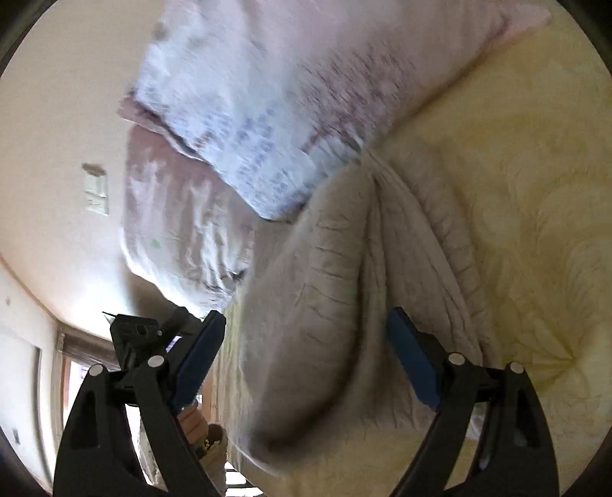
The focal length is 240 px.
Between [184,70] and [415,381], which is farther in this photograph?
[184,70]

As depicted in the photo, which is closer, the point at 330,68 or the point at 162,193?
the point at 330,68

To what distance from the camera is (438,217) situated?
0.126 meters

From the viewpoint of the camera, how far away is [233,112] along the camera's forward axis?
0.688 ft

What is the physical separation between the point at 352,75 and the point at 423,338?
7.45 inches

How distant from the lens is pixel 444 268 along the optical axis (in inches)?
4.32

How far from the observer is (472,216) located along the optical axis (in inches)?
4.81

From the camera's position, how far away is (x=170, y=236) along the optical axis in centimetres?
39.9

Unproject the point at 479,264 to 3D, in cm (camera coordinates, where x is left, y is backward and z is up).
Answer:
(-10.3, -11.2, -0.9)

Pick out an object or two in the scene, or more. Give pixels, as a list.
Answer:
- yellow quilted bedspread (536, 191)
- wall switch (96, 191)
- beige cable-knit sweater (328, 290)

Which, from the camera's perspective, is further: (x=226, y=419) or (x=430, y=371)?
(x=226, y=419)

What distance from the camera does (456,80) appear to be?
0.136 m

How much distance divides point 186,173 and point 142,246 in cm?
21.4

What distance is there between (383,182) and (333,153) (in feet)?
0.264

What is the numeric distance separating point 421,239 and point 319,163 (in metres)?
0.140

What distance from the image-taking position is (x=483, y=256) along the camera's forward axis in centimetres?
11.1

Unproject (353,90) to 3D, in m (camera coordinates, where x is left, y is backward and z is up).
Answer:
(-0.039, -0.160, 0.131)

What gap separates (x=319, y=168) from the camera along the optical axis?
9.08 inches
